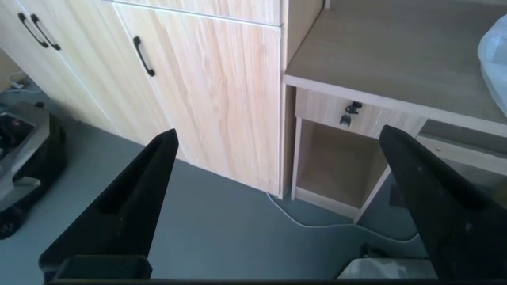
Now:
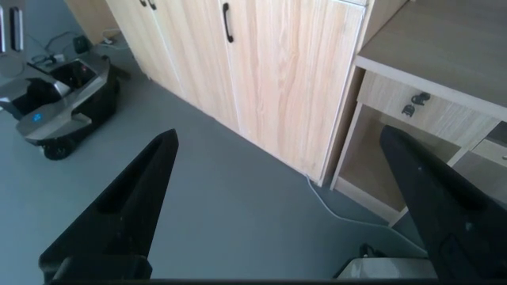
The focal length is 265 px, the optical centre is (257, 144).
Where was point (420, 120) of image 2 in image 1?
[358, 127]
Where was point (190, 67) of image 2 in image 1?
[117, 104]
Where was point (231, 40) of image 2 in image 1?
[153, 74]
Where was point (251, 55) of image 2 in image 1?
[178, 86]
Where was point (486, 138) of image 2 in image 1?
[419, 134]
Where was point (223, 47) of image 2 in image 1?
[145, 81]
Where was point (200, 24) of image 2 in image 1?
[114, 61]
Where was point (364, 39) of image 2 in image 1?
[288, 57]
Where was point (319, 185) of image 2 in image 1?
[280, 198]
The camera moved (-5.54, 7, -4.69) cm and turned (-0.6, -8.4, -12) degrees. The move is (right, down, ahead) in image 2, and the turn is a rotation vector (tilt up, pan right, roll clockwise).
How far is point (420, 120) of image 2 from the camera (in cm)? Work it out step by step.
Same point in image 1: (358, 127)
Lens distortion: small
With the camera's turn undone = (358, 127) rotated by (0.6, 8.4, 12) degrees = (407, 150)
Parallax in y = 150 - 120 = 30 px
Pixels from centre = 150 - 144 = 6 px
Depth = (focal length × move down - pixels from centre × move ahead) / parallax = (265 × 7 - 6 × (-4.69)) / 30 = (1855 - (-28.14)) / 30 = 1883.14 / 30 = 62.8 cm
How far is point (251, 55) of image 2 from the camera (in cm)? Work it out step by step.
Same point in image 1: (178, 86)
Lens distortion: small
With the camera's turn undone = (178, 86) rotated by (0.6, 8.4, 12) degrees = (232, 74)
Parallax in x = 232 - 251 = -19 px
Pixels from centre = 232 - 257 = -25 px
Depth = (focal length × move right - pixels from centre × move ahead) / parallax = (265 × (-5.54) - (-25) × (-4.69)) / (-19) = (-1468.1 - 117.25) / (-19) = -1585.35 / (-19) = 83.4 cm
